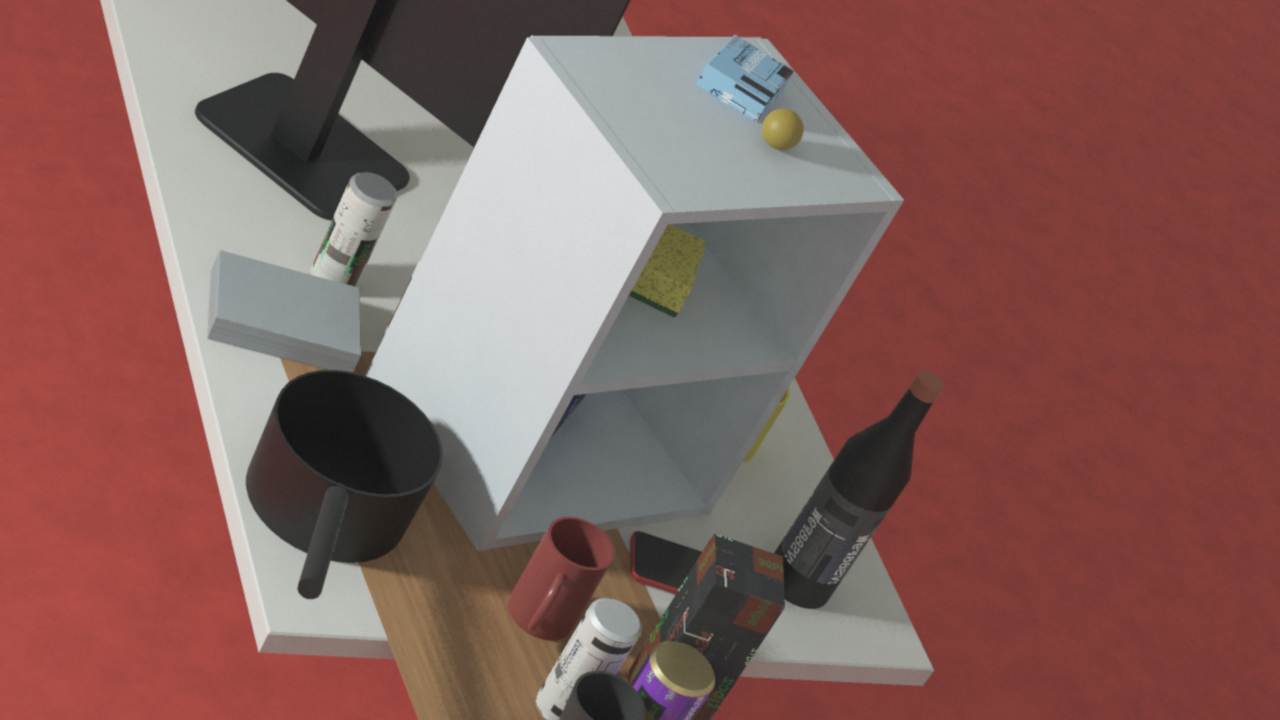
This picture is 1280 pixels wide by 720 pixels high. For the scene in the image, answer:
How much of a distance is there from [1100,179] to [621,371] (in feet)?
9.469

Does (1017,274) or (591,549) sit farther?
(1017,274)

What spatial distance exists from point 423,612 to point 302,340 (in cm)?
34.4

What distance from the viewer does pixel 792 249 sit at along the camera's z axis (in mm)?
2504

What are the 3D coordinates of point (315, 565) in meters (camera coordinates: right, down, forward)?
(-0.284, 0.180, 2.166)

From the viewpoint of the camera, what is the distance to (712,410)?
8.585ft

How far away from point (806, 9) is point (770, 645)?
2750mm

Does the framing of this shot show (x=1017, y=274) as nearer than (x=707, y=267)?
No

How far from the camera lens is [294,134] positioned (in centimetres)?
280.0

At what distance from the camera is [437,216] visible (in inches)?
112.31

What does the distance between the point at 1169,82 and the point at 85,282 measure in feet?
9.517

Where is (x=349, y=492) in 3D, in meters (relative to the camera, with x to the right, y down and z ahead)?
(-0.270, 0.123, 2.299)

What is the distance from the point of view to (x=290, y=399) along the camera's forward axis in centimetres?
240.1

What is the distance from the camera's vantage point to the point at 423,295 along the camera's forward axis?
98.10 inches

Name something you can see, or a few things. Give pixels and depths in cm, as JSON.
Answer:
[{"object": "monitor", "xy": [409, 52], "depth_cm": 271.0}]

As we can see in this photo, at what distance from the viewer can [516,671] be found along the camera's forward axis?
2352 mm

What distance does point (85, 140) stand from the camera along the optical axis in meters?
3.754

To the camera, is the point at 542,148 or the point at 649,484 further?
the point at 649,484
